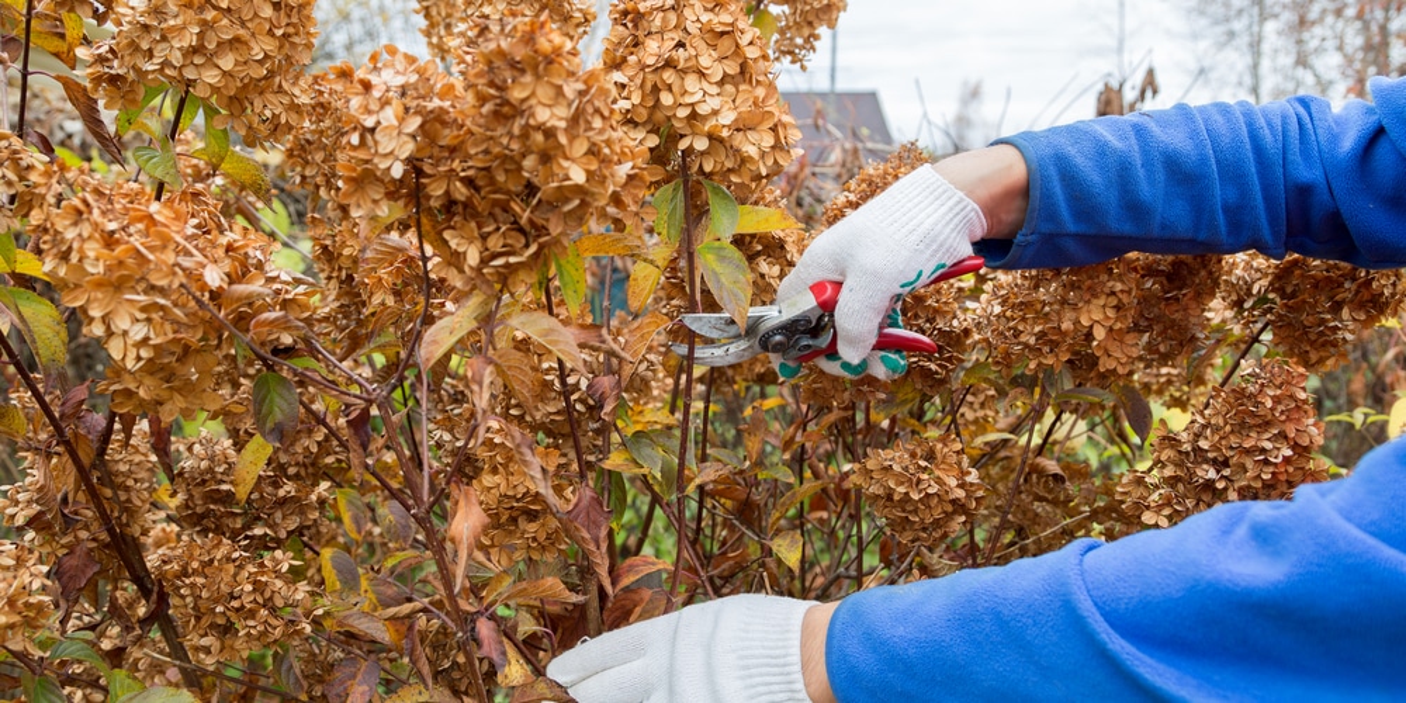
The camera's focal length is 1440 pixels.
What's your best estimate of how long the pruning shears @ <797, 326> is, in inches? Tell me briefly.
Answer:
I'd put the pruning shears @ <797, 326> at 8.3 inches.
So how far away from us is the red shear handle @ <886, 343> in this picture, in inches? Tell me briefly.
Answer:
Somewhere near 37.4 inches.
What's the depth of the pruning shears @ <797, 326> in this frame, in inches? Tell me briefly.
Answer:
It's 36.9 inches away.
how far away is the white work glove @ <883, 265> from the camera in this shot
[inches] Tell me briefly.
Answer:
Roughly 35.6 inches from the viewpoint.
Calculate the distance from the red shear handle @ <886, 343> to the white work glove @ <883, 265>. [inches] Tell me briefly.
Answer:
Close to 2.7 inches.
